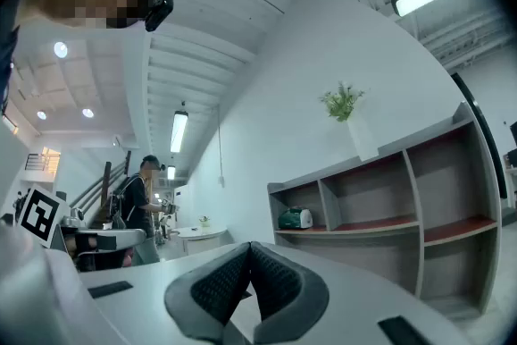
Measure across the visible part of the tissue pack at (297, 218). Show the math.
Actual size ≈ 17.2 cm
Edges: (278, 218), (312, 218)
Size in pixels = 312 - 278 = 34 px
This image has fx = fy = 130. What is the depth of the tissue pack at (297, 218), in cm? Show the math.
Distance = focal length * actual size / size in pixels = 130 * 17.2 / 34 = 65.8 cm
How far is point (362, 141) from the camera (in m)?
0.374
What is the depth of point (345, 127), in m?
0.522
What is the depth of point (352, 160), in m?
0.498
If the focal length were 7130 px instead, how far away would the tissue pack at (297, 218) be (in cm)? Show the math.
Distance = focal length * actual size / size in pixels = 7130 * 17.2 / 34 = 3606.9 cm
